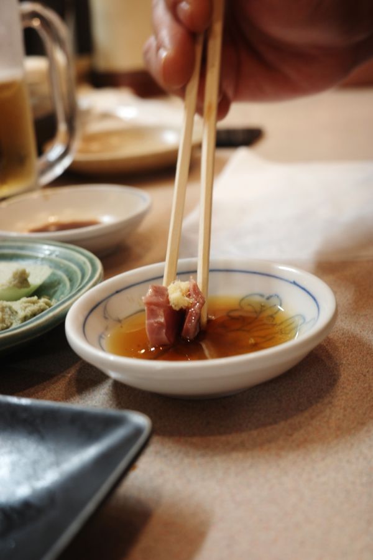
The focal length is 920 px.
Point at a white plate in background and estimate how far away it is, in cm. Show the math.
Location: (128, 149)
Edges: (74, 157), (201, 138)
Apparent size = sqrt((201 - 74)**2 + (157 - 138)**2) = 128 px
Real size ~ 9.9 cm
Distance from the camera = focal length * real size / apparent size = 920 * 9.9 / 128 = 71.2 cm
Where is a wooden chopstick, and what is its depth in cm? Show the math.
Location: (181, 170)
Edges: (168, 284), (200, 35)
Apparent size = sqrt((200 - 168)**2 + (284 - 35)**2) = 251 px
Real size ~ 10.6 cm
Distance from the camera = focal length * real size / apparent size = 920 * 10.6 / 251 = 38.9 cm
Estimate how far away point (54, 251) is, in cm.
42.2
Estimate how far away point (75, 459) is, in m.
0.281
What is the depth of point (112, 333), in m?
0.361
